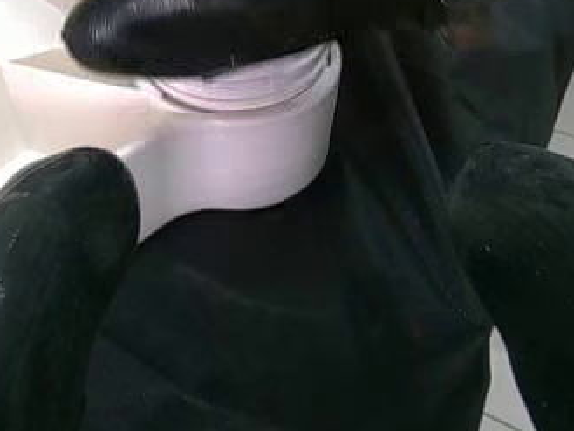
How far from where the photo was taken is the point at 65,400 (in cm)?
6.8

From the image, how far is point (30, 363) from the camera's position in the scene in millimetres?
61

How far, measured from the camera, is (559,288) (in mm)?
75

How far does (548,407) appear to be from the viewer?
0.079m

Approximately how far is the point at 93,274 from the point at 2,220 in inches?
0.45

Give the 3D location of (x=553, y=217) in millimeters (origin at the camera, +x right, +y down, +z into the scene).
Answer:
(28, 0, 77)

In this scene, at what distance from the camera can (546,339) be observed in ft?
0.257

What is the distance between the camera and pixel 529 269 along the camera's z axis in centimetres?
8.1

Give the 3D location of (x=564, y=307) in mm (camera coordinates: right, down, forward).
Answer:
(28, 9, 75)

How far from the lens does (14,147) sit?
0.427ft

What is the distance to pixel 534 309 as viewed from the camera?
80 millimetres

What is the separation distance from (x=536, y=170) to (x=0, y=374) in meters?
0.060

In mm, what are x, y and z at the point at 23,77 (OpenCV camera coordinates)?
(-46, -24, 119)

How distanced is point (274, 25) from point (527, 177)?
41 millimetres

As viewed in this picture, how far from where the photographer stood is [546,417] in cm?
7.9
